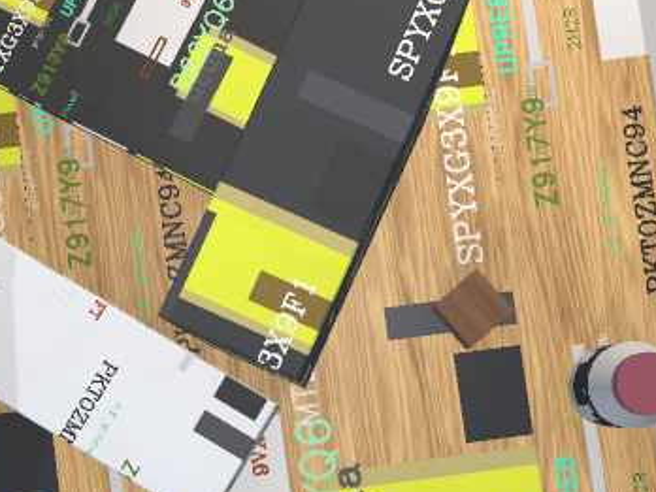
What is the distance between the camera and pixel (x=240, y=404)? 670mm.
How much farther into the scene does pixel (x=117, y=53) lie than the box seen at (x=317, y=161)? 238mm.
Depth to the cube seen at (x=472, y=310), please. 716mm.
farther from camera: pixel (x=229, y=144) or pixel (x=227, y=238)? Pixel (x=229, y=144).
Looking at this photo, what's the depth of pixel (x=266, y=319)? 505mm.
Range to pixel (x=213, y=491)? 665mm.
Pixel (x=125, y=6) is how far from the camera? 753mm.
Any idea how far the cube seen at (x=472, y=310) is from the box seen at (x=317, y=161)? 228mm.
